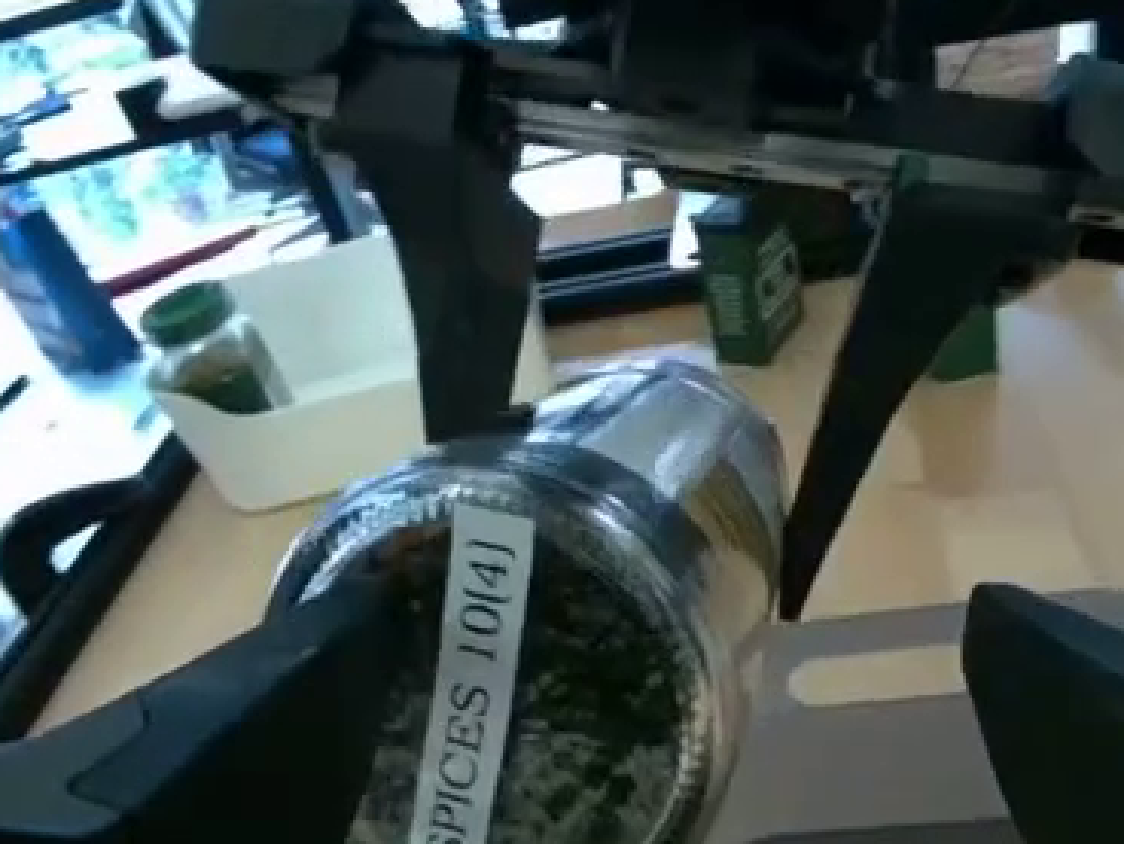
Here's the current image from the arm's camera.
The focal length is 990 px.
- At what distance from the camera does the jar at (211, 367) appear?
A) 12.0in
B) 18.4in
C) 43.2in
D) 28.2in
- B
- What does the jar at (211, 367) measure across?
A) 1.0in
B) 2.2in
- B
